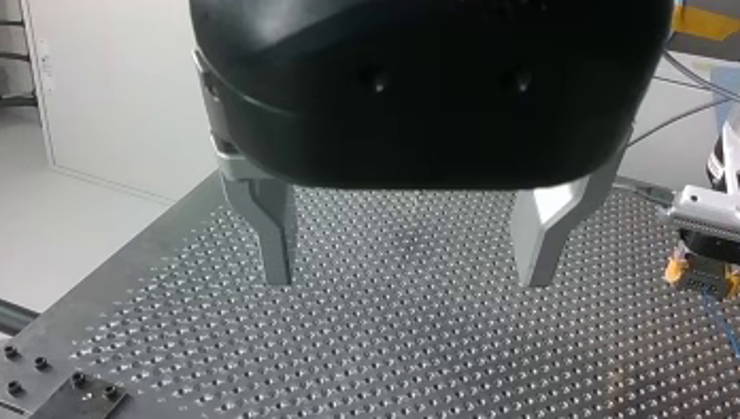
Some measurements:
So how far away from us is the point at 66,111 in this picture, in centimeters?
189.3 centimeters or so.

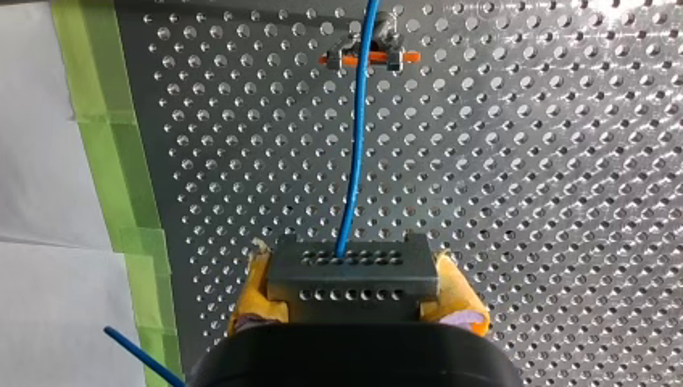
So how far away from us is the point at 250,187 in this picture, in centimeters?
39.8 centimeters or so.

